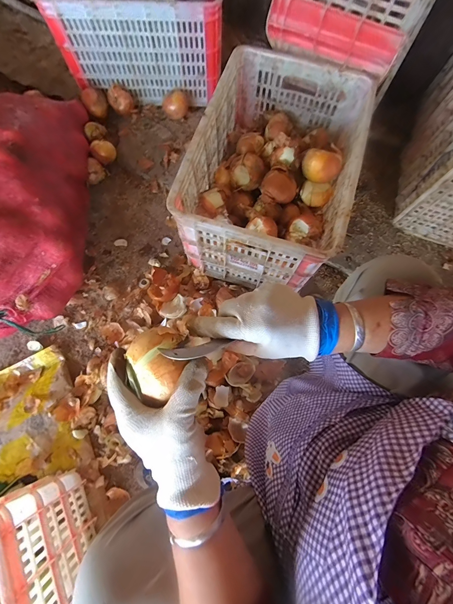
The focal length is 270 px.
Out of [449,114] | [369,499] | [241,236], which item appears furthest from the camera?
[449,114]

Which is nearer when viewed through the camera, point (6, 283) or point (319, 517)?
point (319, 517)

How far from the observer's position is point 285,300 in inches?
11.79

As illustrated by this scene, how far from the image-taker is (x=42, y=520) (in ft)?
1.57

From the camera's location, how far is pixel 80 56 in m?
0.86

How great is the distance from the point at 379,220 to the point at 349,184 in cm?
38.2

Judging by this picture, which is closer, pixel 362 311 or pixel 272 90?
pixel 362 311

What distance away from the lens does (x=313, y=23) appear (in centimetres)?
58.9

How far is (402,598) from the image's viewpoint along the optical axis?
176 millimetres

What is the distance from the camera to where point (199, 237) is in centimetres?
59.8

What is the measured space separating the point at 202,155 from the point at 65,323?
0.60 metres

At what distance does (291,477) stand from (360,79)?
83.8 cm

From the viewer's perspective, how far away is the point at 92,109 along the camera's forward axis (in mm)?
928

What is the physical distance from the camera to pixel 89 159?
0.88 metres

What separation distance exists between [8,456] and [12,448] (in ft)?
0.06

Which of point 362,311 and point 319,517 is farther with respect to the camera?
point 362,311

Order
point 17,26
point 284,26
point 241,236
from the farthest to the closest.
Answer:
point 17,26, point 284,26, point 241,236

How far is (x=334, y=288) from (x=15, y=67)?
152.8cm

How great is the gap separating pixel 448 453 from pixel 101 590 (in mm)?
337

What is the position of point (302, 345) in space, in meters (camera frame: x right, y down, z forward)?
(0.084, 0.049, 0.295)

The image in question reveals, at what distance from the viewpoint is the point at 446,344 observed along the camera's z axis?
0.972ft

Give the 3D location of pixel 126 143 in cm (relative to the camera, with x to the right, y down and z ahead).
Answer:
(-35.6, -56.5, 94.8)

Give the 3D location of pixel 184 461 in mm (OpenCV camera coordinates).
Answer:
(-37, 142, 237)
